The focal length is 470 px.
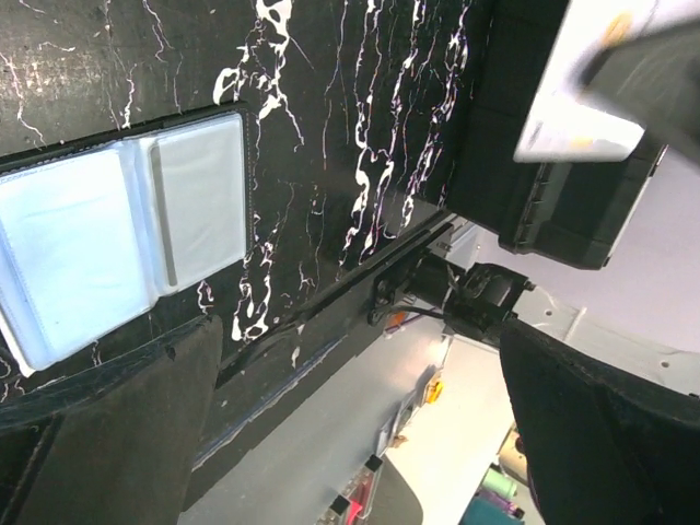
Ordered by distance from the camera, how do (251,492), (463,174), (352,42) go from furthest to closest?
(463,174) > (251,492) > (352,42)

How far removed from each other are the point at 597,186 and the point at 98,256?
1.574ft

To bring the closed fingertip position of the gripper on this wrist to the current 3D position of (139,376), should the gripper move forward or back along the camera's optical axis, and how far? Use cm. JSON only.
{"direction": "back", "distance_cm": 5.3}

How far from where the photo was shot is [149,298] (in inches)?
10.43

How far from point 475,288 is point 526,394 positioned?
44.7 centimetres

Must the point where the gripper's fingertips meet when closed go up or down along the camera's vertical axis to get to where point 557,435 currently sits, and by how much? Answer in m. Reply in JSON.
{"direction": "down", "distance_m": 0.019}

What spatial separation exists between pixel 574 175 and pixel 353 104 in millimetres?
286

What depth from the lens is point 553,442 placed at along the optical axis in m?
0.103

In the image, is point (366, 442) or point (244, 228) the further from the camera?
point (366, 442)

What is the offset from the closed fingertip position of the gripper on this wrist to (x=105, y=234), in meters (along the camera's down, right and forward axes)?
(-0.032, -0.118, 0.078)

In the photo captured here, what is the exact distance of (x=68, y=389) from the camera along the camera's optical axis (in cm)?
8.8

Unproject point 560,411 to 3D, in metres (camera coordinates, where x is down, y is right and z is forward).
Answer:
(0.032, 0.046, 0.101)

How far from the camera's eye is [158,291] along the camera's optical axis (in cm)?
27.2

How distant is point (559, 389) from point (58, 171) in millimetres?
202

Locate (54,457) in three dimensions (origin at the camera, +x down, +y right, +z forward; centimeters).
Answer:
(2.9, -4.4, 7.1)

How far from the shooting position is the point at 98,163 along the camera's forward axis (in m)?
0.210

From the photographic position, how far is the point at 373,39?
1.135 feet

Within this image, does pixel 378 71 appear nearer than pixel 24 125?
No

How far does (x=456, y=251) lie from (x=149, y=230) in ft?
1.909

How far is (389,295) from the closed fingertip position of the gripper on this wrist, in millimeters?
440

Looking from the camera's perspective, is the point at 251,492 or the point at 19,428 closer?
the point at 19,428

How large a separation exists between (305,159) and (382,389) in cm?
51.6

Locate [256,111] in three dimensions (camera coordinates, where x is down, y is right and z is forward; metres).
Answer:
(-0.090, -0.055, 0.284)

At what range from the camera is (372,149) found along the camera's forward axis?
1.363ft

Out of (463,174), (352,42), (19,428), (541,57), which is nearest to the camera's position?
(19,428)

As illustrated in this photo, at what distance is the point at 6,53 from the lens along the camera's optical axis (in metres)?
0.172

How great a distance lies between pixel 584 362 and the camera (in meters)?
0.099
